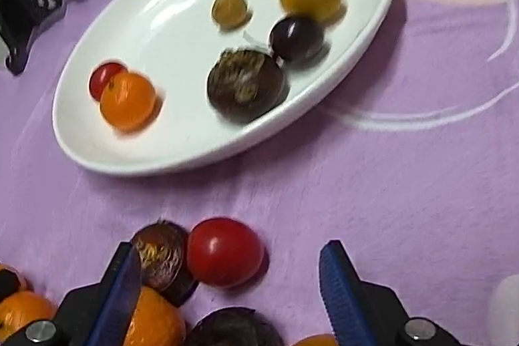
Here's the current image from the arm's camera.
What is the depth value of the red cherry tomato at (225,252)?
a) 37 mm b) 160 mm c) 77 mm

b) 160 mm

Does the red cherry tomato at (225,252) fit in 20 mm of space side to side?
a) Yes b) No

b) No

